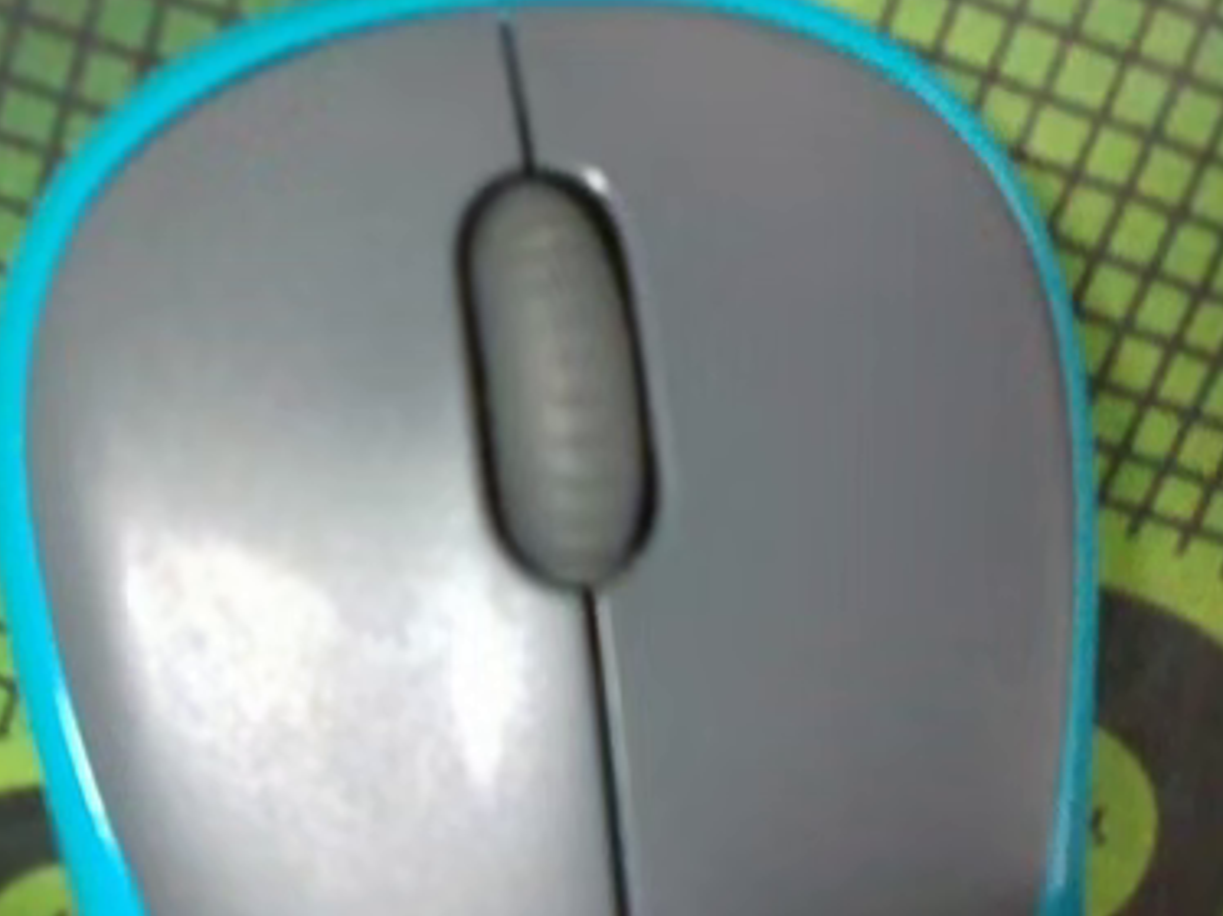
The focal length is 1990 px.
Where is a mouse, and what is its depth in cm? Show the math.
Location: (554, 740)
Endpoints: (14, 660), (1093, 660)
Apparent size = 1093 - 14 = 1079 px
Physical size: about 5.5 cm
Distance from the camera = focal length * physical size / apparent size = 1990 * 5.5 / 1079 = 10.1 cm
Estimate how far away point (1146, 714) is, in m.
0.133
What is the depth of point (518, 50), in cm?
9.9
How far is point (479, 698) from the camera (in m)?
0.096
